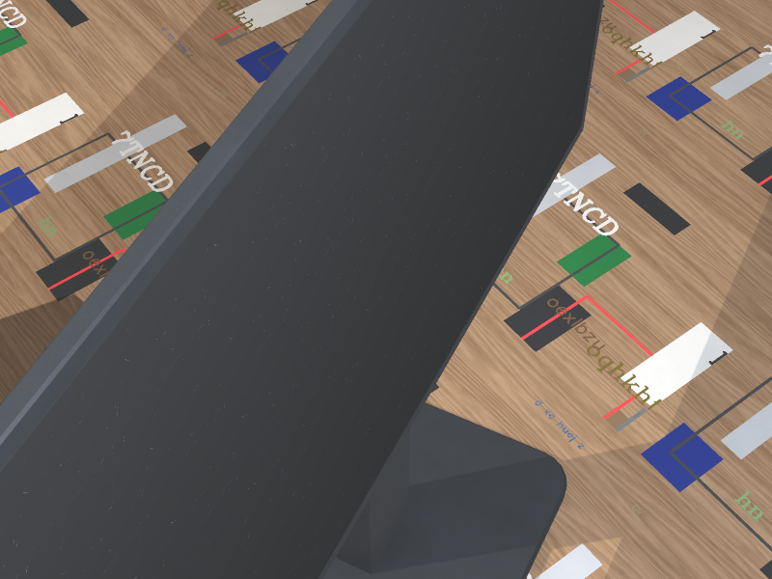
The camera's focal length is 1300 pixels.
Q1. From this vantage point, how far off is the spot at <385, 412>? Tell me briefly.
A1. Its depth is about 27.2 in.

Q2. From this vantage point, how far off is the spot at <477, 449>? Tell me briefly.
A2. Its depth is about 35.6 in.

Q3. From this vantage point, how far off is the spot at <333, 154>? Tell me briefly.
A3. Its depth is about 19.1 in.

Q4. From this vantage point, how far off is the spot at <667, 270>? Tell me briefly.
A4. Its depth is about 40.0 in.

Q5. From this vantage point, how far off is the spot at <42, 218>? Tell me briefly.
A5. Its depth is about 41.4 in.

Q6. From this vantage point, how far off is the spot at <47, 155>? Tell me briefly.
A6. Its depth is about 43.2 in.

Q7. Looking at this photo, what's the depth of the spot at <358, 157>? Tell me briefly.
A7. Roughly 20.1 in from the viewpoint.

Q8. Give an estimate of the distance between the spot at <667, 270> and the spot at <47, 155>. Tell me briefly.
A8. It comes to 20.6 in.

